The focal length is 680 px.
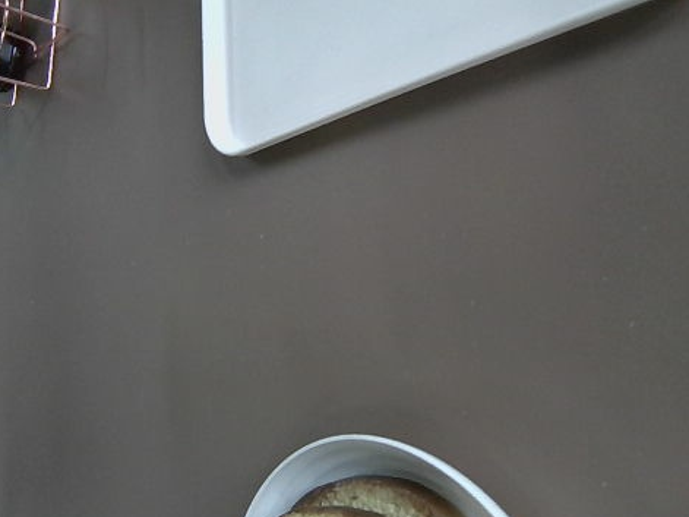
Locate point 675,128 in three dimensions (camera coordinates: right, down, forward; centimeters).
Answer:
(11.8, -4.7, 24.1)

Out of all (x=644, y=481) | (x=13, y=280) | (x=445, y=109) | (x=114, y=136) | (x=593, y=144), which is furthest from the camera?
(x=13, y=280)

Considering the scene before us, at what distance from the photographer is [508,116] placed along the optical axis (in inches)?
11.35

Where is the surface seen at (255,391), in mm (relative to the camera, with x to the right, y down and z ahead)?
(-52, 77, 393)

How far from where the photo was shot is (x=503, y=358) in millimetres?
283

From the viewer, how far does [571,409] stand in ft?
0.858

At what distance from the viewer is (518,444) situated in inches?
10.86

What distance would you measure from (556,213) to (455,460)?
0.115m

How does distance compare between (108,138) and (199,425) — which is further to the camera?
(108,138)

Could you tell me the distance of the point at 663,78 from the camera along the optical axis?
0.245m

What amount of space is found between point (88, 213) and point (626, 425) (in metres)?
0.450

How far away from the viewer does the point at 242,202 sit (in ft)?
1.358

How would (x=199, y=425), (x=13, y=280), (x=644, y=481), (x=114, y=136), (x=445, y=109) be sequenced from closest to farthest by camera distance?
(x=644, y=481)
(x=445, y=109)
(x=199, y=425)
(x=114, y=136)
(x=13, y=280)

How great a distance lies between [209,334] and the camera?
1.402 ft

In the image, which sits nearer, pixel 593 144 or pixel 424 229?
pixel 593 144

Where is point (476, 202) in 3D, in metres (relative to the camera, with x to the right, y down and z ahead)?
(0.058, -0.024, 0.297)

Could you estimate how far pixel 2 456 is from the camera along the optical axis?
2.120 feet

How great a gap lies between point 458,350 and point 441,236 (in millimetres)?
52

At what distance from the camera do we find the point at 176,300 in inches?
17.97

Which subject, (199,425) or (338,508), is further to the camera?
(199,425)

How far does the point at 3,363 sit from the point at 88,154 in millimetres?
244

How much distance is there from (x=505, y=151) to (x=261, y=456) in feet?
0.717

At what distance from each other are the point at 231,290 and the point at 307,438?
106 millimetres
